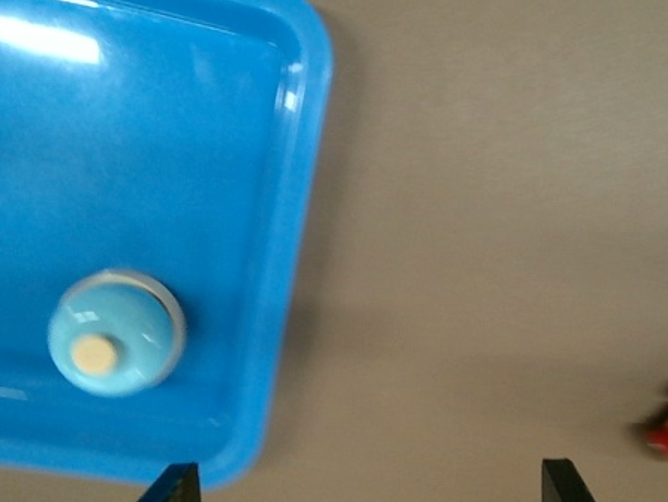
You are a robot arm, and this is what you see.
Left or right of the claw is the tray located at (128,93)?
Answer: left
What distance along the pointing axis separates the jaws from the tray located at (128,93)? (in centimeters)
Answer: 14.6 cm
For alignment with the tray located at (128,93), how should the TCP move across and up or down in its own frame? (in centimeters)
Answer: left 13.1 cm, up 12.8 cm
